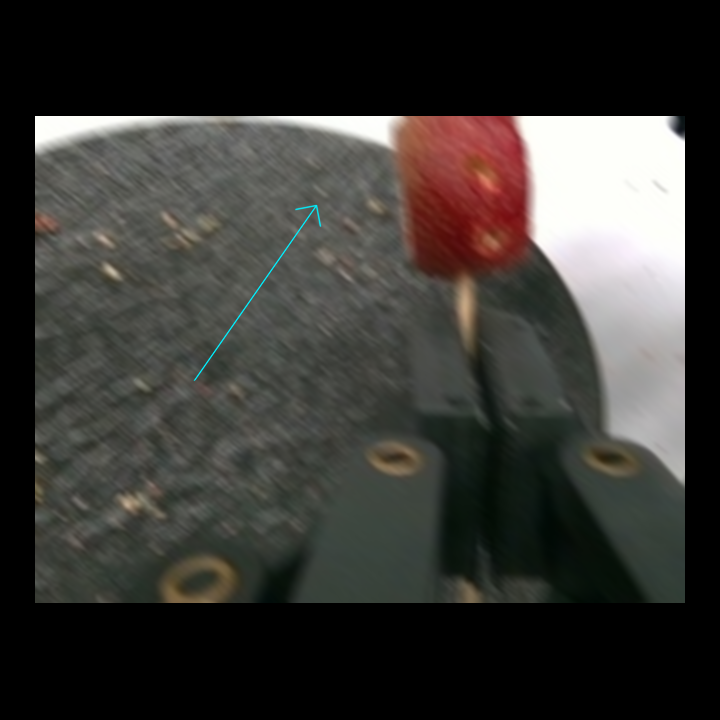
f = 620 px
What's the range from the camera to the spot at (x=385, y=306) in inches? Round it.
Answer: 8
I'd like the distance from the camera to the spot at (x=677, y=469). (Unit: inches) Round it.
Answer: 7
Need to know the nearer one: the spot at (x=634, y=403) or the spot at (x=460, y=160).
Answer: spot at (x=460, y=160)
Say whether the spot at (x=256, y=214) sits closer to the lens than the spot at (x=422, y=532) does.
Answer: No
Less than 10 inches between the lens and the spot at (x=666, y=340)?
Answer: Yes
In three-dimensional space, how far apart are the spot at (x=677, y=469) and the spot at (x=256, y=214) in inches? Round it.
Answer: 6
